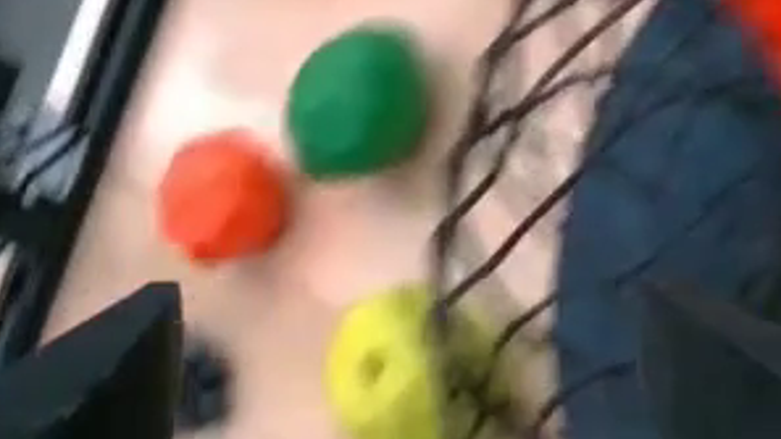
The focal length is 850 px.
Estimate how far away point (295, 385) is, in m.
0.453
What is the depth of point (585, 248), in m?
0.342
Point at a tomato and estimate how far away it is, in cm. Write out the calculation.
Location: (224, 195)
Opposite edges: (156, 211), (287, 182)
Size in pixels = sqrt((287 - 156)^2 + (211 - 182)^2) = 134 px
Actual size ≈ 7.8 cm
Distance from the camera = focal length * actual size / size in pixels = 850 * 7.8 / 134 = 49.5 cm
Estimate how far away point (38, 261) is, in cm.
69.1
